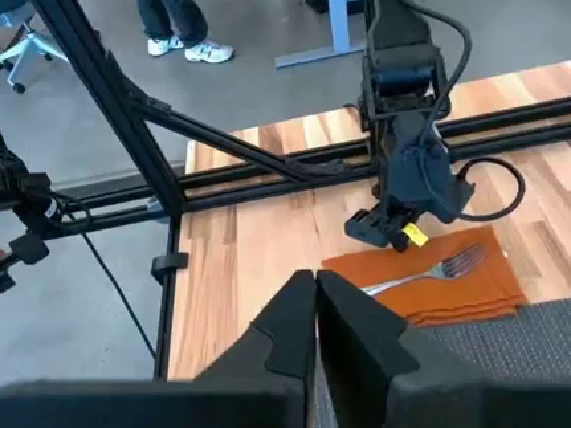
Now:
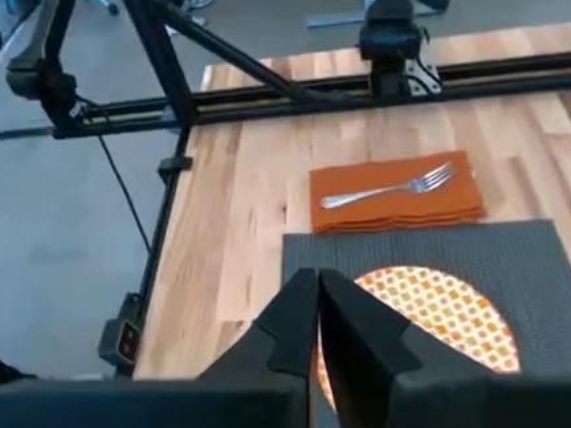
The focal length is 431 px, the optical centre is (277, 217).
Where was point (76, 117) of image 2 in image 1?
[53, 216]
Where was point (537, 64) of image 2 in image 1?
[541, 112]
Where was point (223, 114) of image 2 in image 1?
[213, 198]
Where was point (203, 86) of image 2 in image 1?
[187, 168]
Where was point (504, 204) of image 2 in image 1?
[541, 280]
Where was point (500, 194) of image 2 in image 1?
[533, 267]
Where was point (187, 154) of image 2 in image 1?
[181, 249]
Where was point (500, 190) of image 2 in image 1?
[532, 262]
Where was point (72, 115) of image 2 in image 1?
[48, 216]
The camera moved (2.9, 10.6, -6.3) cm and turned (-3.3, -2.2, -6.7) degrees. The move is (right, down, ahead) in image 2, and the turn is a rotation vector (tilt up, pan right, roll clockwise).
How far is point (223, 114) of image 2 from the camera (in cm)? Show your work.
In image 1: (213, 198)
Lens distortion: small
With the camera's turn undone = (213, 198) rotated by (3.3, 2.2, 6.7) degrees = (234, 167)
Disparity in y = 167 - 114 = 53 px
Pixels from centre = 167 - 217 = -50 px
Depth = (focal length * move down - pixels from centre * move ahead) / disparity = (431 * 10.6 - (-50) * (-6.3)) / 53 = (4568.6 - 315) / 53 = 4253.6 / 53 = 80.3 cm
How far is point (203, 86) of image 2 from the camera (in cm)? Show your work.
In image 1: (187, 168)
Lens distortion: small
With the camera's turn undone = (187, 168) rotated by (3.3, 2.2, 6.7) degrees = (211, 134)
Disparity in y = 134 - 86 = 48 px
Pixels from centre = 134 - 217 = -83 px
Depth = (focal length * move down - pixels from centre * move ahead) / disparity = (431 * 10.6 - (-83) * (-6.3)) / 48 = (4568.6 - 522.9) / 48 = 4045.7 / 48 = 84.3 cm
